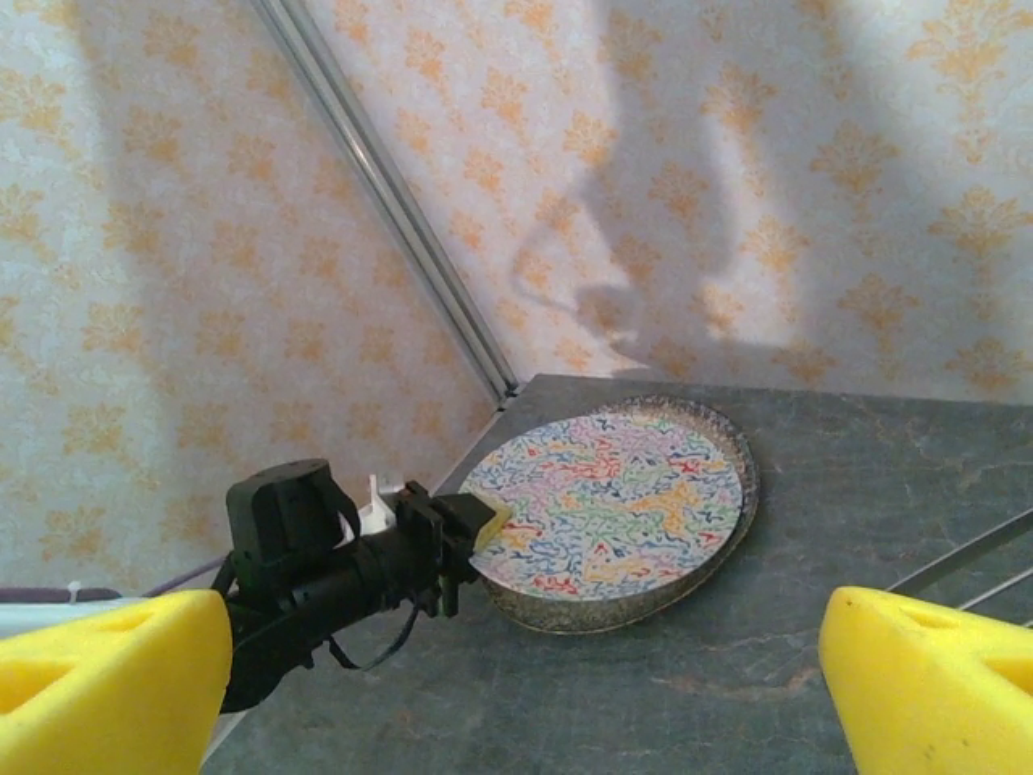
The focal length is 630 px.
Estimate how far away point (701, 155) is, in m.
0.52
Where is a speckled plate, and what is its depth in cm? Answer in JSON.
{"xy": [630, 496], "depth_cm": 55.9}
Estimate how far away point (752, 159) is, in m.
0.49
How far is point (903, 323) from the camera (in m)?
0.51
